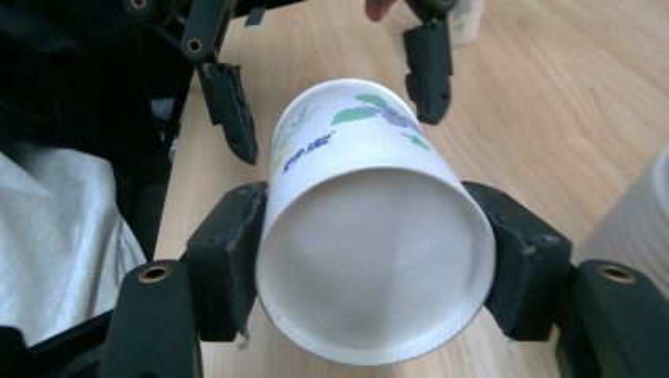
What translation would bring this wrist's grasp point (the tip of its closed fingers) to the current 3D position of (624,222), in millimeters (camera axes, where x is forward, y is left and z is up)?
(13, -98, -6)

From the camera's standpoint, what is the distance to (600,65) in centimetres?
28.3

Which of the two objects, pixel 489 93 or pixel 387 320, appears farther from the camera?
pixel 489 93

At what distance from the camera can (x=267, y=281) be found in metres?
0.077

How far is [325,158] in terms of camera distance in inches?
2.85

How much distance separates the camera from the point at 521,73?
0.293m

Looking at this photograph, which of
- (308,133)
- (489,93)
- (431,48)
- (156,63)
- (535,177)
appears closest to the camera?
(308,133)

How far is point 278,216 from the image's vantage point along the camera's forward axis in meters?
0.071

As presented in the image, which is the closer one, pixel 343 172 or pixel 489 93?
pixel 343 172

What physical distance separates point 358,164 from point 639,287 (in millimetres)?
56

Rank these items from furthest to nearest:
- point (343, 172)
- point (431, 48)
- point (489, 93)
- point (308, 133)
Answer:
point (489, 93) > point (431, 48) > point (308, 133) > point (343, 172)

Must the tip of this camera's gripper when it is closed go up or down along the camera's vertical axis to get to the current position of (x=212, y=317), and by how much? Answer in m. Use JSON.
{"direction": "down", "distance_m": 0.021}

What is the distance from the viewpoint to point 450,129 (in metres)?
0.267

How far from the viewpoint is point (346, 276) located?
0.254ft

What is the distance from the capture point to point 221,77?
132mm

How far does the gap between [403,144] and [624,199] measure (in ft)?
0.376

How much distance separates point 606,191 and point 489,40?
0.617 feet

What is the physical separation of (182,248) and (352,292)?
20.1 centimetres

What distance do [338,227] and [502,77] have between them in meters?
0.284

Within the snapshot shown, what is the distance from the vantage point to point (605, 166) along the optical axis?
22.5 cm

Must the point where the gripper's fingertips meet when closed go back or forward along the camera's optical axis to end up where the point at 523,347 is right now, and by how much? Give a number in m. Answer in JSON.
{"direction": "forward", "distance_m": 0.058}

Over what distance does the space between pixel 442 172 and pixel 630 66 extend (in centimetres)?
31.6

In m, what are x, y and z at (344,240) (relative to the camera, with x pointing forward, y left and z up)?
(0.074, -0.002, -0.011)

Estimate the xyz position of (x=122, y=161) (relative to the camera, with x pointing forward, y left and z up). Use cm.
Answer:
(33.6, 20.8, 2.7)

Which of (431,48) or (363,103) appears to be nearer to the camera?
(363,103)

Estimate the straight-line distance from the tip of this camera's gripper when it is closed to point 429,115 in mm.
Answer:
60

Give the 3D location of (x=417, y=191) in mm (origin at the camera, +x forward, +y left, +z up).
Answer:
(70, -17, -1)
